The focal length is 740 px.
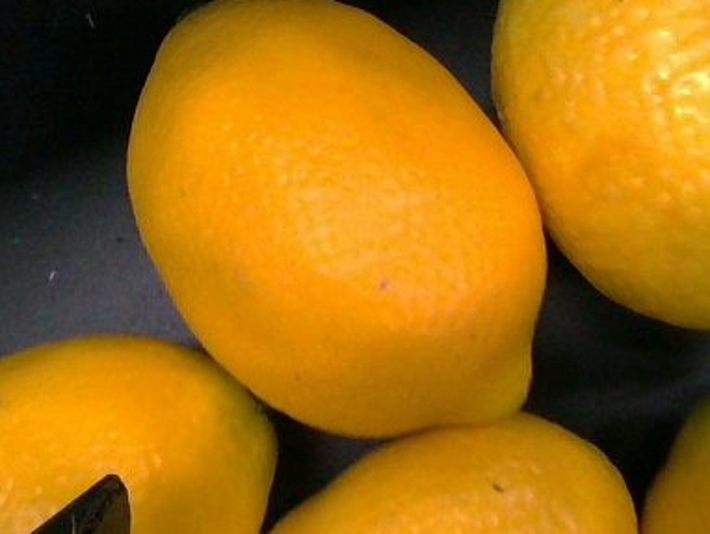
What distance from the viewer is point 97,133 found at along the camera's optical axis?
0.541 feet

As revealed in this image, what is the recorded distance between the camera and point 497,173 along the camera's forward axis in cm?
11.4

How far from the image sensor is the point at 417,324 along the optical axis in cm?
10.6

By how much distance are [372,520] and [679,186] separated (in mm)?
69

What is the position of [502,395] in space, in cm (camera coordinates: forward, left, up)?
(12.1, -2.5, -2.1)

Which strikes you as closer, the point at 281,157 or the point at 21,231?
the point at 281,157

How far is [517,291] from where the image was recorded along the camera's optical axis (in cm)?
11.2

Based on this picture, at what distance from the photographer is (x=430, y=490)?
117 mm

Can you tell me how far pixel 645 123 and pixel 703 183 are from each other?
1.2cm

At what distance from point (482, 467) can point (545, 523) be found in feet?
0.043

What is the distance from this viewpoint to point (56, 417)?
4.52 inches

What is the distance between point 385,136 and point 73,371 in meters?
0.064

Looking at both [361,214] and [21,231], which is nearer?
[361,214]

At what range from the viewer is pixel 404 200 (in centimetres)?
10.4

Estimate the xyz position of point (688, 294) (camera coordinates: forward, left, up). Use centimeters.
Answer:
(11.8, -5.4, -0.5)

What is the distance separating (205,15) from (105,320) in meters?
0.069

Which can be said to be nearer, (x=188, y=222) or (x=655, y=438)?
(x=188, y=222)

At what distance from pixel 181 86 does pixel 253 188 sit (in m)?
0.022

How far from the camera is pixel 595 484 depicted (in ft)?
0.400

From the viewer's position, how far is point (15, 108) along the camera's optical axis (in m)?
0.166

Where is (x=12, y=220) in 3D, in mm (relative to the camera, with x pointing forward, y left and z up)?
(163, 74, 10)
